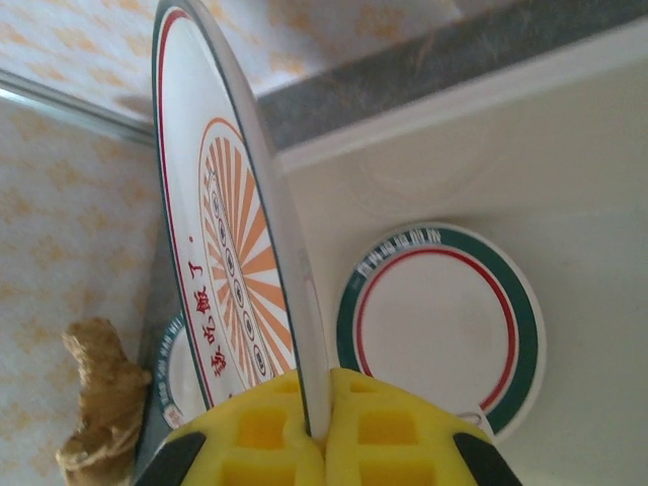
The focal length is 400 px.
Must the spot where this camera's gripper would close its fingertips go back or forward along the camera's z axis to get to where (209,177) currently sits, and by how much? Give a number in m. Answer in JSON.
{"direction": "forward", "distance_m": 0.066}

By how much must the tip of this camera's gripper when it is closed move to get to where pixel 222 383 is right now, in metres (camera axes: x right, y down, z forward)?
(-0.052, 0.034, 0.098)

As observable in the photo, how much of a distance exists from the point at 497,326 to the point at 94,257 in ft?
2.373

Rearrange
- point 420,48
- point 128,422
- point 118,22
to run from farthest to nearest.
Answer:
1. point 128,422
2. point 118,22
3. point 420,48

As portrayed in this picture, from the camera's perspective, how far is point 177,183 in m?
0.189

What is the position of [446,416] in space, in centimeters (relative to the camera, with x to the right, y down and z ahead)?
(2.1, 3.1, 6.9)

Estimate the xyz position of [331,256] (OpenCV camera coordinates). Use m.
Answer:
(0.003, 0.017, 0.400)

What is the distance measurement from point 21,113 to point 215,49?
788mm

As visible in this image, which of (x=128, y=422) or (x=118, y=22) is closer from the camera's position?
(x=118, y=22)

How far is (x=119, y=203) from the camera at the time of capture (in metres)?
0.776

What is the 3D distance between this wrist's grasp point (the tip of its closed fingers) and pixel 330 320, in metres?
0.296

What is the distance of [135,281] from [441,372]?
0.680 metres

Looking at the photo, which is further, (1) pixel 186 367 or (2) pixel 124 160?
(2) pixel 124 160

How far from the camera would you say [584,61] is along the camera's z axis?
30.6 cm

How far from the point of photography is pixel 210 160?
0.153 meters

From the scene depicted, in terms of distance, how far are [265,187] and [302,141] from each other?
468 mm

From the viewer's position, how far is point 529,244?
30.8 cm

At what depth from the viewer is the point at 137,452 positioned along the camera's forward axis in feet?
2.171

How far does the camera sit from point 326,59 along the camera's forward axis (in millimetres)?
486

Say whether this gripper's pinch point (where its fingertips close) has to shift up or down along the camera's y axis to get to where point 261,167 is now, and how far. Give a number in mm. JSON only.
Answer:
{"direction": "up", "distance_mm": 47}

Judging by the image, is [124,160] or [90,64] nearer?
[90,64]

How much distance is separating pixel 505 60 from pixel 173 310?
0.595 metres

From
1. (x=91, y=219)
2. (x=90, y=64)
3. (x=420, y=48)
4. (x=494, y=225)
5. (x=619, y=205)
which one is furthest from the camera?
(x=91, y=219)

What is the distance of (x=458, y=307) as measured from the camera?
319mm

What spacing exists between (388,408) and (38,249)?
0.792 meters

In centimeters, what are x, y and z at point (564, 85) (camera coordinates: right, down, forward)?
(18.9, -12.3, 31.4)

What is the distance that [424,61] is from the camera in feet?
1.336
